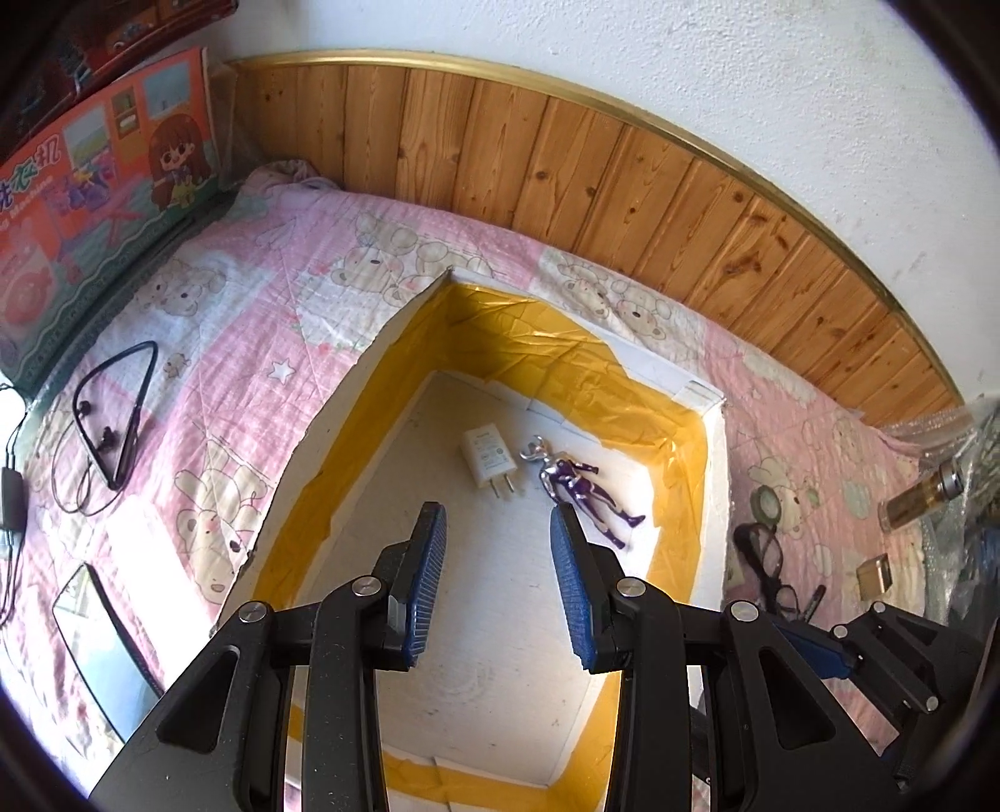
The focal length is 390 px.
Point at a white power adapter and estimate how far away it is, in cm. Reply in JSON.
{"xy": [484, 449], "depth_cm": 29.7}
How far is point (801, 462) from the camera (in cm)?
40.4
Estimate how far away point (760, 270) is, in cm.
41.4
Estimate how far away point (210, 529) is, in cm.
22.9
